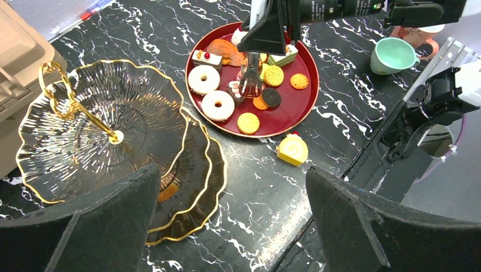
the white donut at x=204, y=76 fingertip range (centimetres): 43
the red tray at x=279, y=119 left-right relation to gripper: right
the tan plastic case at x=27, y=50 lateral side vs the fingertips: left
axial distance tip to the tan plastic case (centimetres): 22
